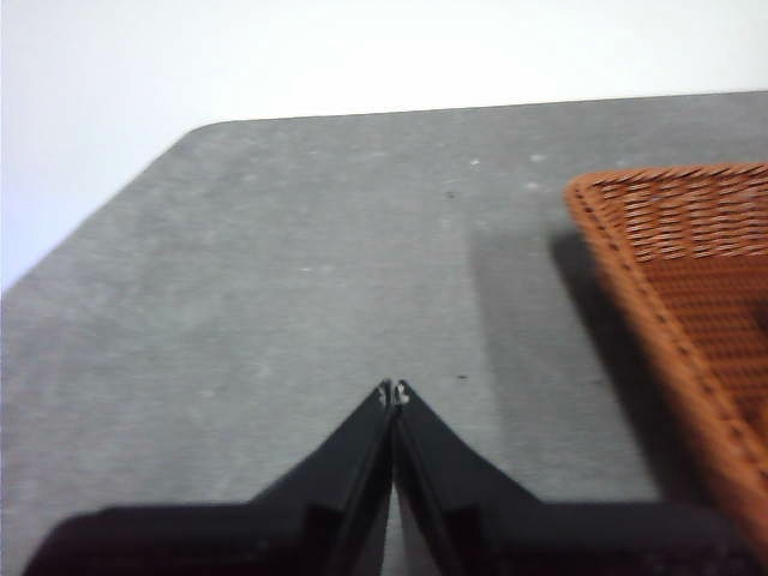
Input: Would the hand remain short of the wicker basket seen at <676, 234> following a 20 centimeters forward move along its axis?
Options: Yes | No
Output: Yes
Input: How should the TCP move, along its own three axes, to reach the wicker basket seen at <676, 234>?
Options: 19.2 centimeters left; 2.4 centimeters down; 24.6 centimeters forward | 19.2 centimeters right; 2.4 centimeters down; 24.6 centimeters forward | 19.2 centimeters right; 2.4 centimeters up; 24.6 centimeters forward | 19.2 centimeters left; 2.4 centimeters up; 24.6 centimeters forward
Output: 19.2 centimeters right; 2.4 centimeters down; 24.6 centimeters forward
